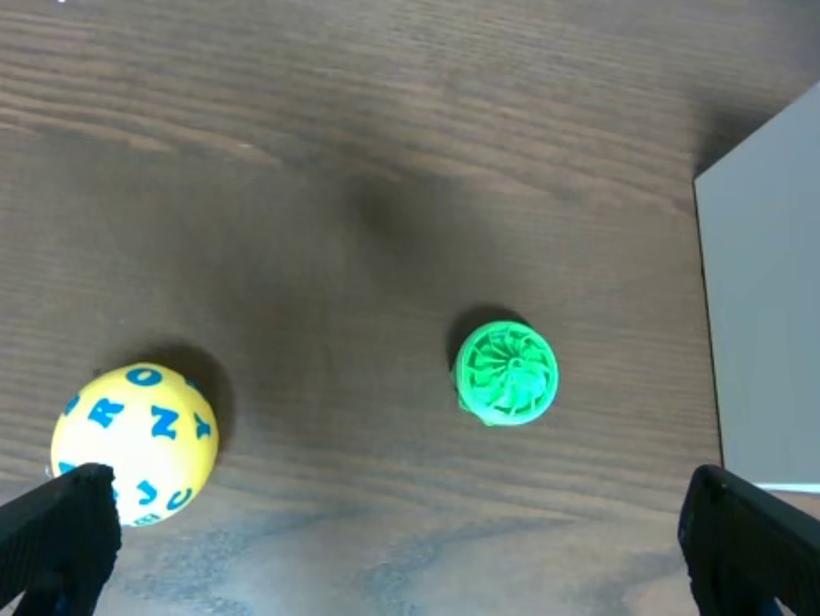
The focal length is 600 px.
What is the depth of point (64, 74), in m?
0.344
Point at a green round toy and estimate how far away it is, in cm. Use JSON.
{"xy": [506, 366], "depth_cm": 29.3}
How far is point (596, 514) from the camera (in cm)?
30.5
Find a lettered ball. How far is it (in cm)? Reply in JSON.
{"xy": [137, 423], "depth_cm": 23.1}
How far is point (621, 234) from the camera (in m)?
0.360
